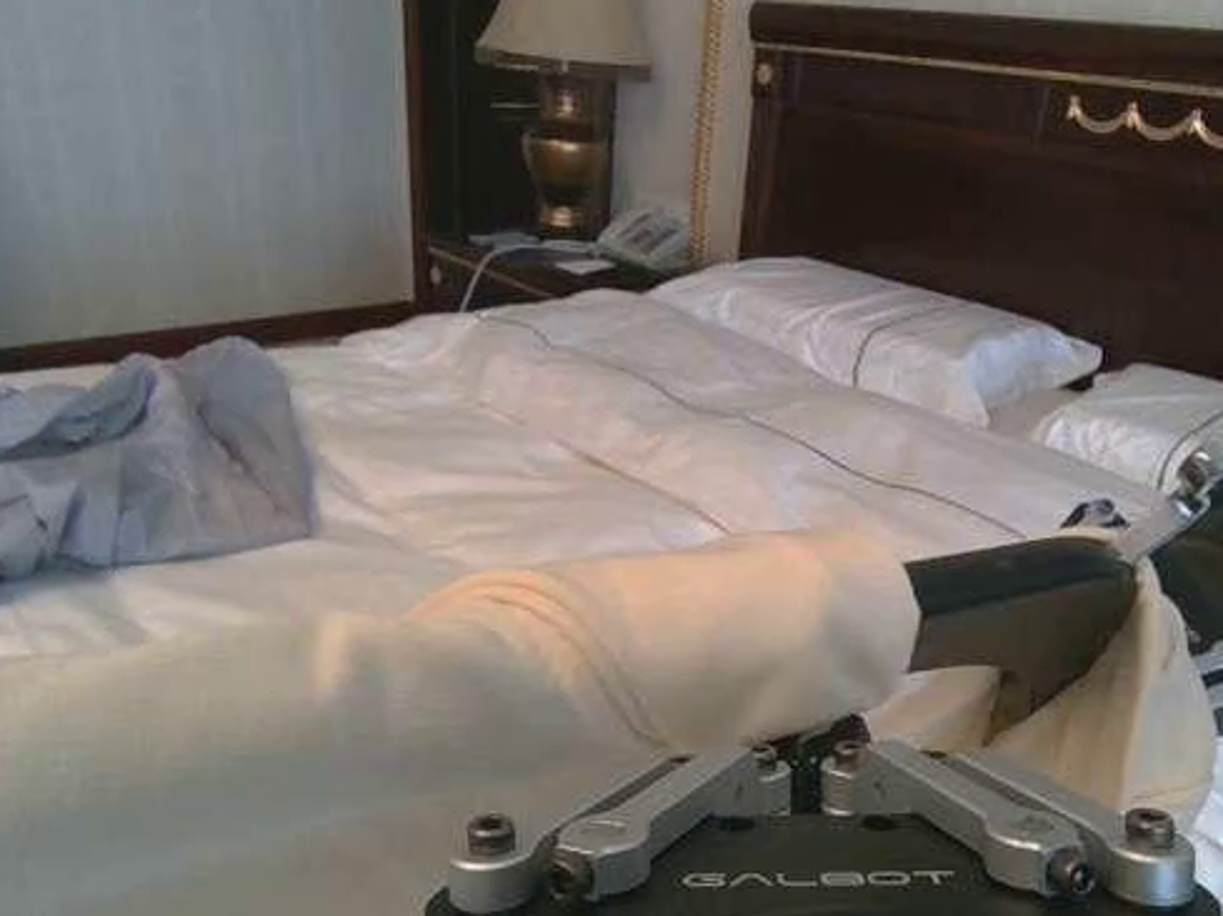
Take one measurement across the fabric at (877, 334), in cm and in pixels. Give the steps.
Actual span ≈ 76.7 cm
Edges: (687, 277), (1053, 387)
Apparent span = √((1053 − 687)² + (387 − 277)²) = 382 px
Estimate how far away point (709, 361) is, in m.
1.553
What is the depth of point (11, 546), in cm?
85.2
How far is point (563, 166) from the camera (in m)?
2.533
